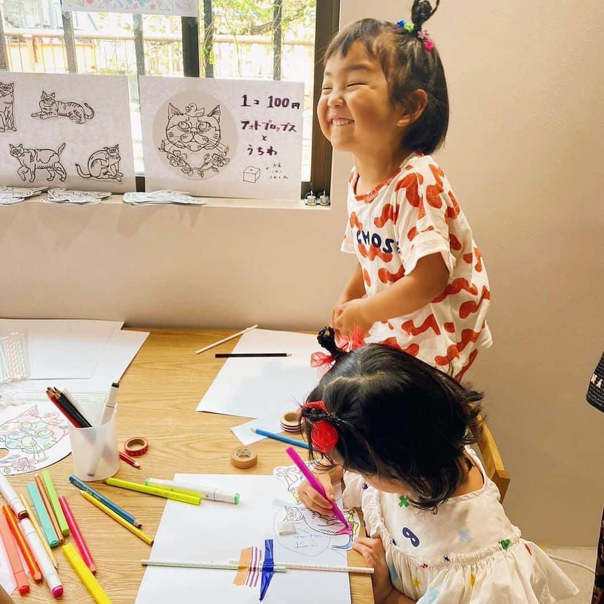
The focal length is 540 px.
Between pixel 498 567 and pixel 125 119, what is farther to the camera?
pixel 125 119

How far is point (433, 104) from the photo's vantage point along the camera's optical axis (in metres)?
0.88

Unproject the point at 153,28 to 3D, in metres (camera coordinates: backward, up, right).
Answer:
(-1.24, 0.63, -0.34)

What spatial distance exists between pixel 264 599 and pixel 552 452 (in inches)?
45.0

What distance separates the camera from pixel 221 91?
1.24 metres

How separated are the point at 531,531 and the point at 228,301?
1.15 m

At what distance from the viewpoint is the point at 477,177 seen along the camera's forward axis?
4.05 feet

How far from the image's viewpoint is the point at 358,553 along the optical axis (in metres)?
0.71

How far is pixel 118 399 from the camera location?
1.02 meters

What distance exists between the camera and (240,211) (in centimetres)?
126

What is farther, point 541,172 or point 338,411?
point 541,172

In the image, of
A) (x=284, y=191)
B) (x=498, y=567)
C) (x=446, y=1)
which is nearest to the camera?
(x=498, y=567)

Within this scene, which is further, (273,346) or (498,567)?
(273,346)

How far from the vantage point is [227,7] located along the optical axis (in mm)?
1226

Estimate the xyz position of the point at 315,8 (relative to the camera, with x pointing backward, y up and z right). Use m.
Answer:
(-1.22, 0.66, 0.03)

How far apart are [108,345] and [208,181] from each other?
0.45m

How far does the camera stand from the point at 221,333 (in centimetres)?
133

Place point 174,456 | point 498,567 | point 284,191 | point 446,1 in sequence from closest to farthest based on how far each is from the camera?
point 498,567, point 174,456, point 446,1, point 284,191

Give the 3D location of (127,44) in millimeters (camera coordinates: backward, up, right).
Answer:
(-1258, 596, -403)

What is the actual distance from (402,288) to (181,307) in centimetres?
67

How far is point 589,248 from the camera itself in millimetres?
1298

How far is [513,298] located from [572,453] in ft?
1.69

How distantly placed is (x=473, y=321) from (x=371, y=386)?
0.35 meters
